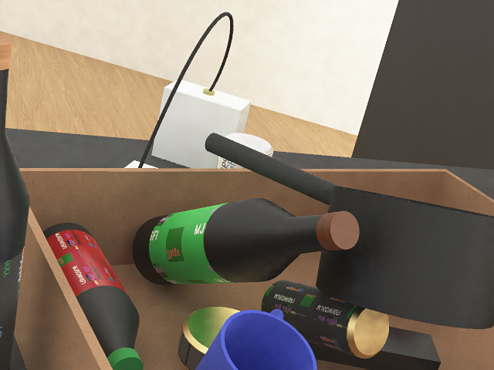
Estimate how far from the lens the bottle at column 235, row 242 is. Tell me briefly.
Depth: 0.648 m.
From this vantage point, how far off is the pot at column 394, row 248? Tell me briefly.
0.617 m from the camera.
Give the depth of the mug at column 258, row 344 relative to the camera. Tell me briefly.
0.596 m or so.
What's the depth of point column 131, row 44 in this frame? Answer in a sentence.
Point column 131, row 44 sits about 3.873 m away.
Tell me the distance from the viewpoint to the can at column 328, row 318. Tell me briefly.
0.681 m or so.
